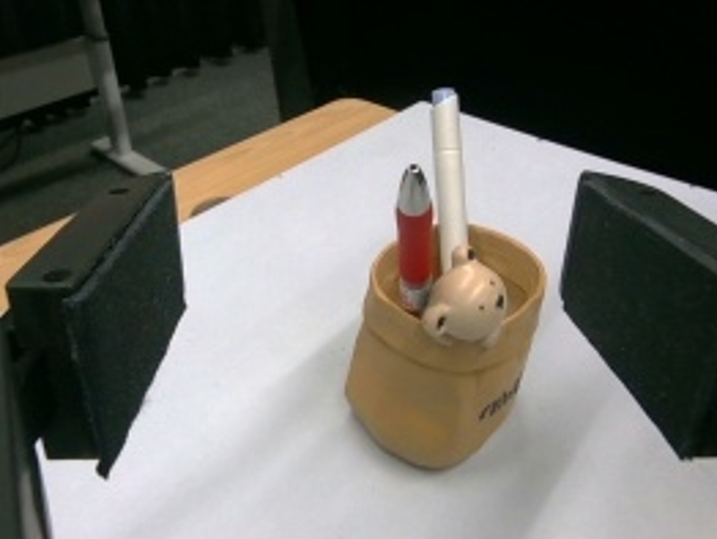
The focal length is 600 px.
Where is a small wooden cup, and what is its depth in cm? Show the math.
Pixel: (431, 389)
Edges: (362, 326), (524, 363)
Span in pixels = √((524 - 362)² + (363 - 326)²) = 166 px
Physical span ≈ 6.8 cm
Distance = focal length · physical span / span in pixels = 600 · 6.8 / 166 = 24.6 cm
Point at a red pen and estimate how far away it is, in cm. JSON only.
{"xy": [414, 203], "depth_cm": 17.5}
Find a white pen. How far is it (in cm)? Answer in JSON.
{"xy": [444, 102], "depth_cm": 26.5}
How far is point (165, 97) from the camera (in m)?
2.352
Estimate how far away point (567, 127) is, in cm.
98.5
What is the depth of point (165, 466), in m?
0.261
